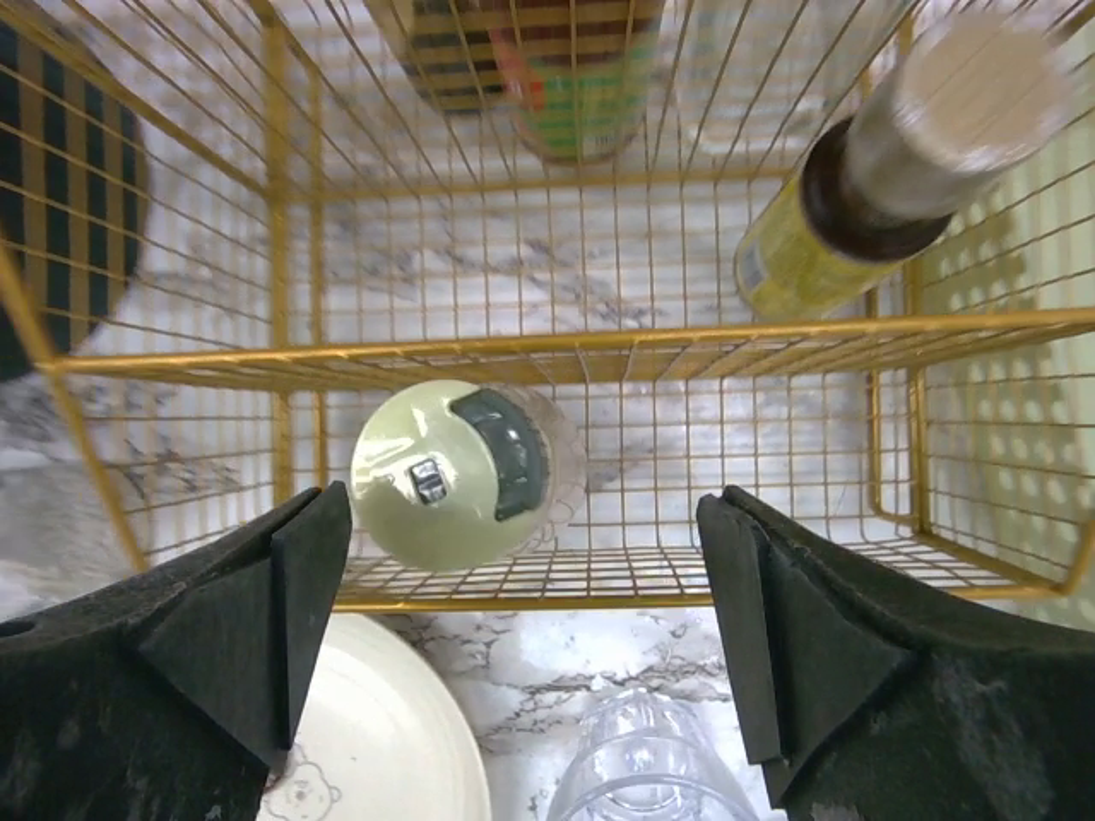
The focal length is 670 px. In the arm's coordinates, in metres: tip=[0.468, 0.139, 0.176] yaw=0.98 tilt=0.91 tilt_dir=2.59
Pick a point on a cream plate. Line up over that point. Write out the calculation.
Cream plate: pixel (385, 751)
Spot straight below the gripper: (531, 499)
Offset right in the picture: about -0.085 m
Offset up in the picture: about -0.129 m
Picture right, in the arm's axes = (cos(yaw), sin(yaw)) = (cos(0.98), sin(0.98)) = (0.557, 0.830)
Picture up, in the arm's axes = (-sin(yaw), cos(yaw)) = (-0.830, 0.557)
Move = offset right * picture right + offset up * picture up = -0.085 * (0.557, 0.830) + (-0.129) * (-0.830, 0.557) = (0.060, -0.142) m
New position = tip + move = (0.468, 0.139) + (0.060, -0.142) = (0.528, -0.003) m
Distance to move = sqrt(0.060^2 + (-0.142)^2) = 0.154 m
Lined up before the move (within 0.02 m)? 0.154 >= 0.02, so no
